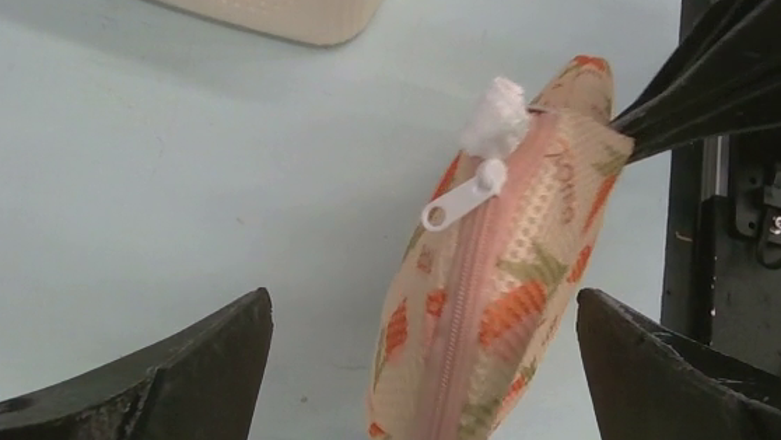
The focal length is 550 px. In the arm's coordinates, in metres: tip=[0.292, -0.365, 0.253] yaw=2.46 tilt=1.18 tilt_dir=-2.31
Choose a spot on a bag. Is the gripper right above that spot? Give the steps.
Bag: at (500, 248)
Spot straight below the gripper: (422, 297)
Error right in the image ≈ 0.017 m
Error up in the image ≈ 0.009 m
Image right, in the arm's axes = (cos(yaw), sin(yaw)) = (cos(2.46), sin(2.46)) = (-0.777, 0.630)
Image up, in the arm's axes = (-sin(yaw), cos(yaw)) = (-0.630, -0.777)
Move = error right × image right + error up × image up = 0.017 × (-0.777, 0.630) + 0.009 × (-0.630, -0.777) = (-0.019, 0.004) m
New position = tip + move = (0.292, -0.365) + (-0.019, 0.004) = (0.273, -0.361) m
Length of the move = √((-0.019)² + 0.004²) = 0.019 m
Lined up (within 0.02 m)? 0.019 < 0.02, so yes
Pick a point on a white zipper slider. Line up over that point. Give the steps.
White zipper slider: at (441, 213)
Spot straight below the gripper: (422, 297)
Error right in the image ≈ 0.005 m
Error up in the image ≈ 0.021 m
Image right, in the arm's axes = (cos(yaw), sin(yaw)) = (cos(2.46), sin(2.46)) = (-0.777, 0.630)
Image up, in the arm's axes = (-sin(yaw), cos(yaw)) = (-0.630, -0.777)
Move = error right × image right + error up × image up = 0.005 × (-0.777, 0.630) + 0.021 × (-0.630, -0.777) = (-0.017, -0.013) m
New position = tip + move = (0.292, -0.365) + (-0.017, -0.013) = (0.275, -0.378) m
Length of the move = √((-0.017)² + (-0.013)²) = 0.021 m
Lined up before the move (within 0.02 m)? 0.021 ≥ 0.02, so no
